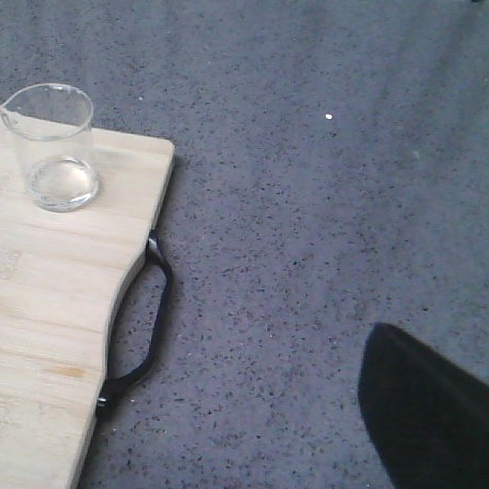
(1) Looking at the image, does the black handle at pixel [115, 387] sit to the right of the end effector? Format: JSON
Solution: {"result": false}
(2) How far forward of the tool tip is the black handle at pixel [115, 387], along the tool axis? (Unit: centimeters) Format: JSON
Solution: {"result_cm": 10.7}
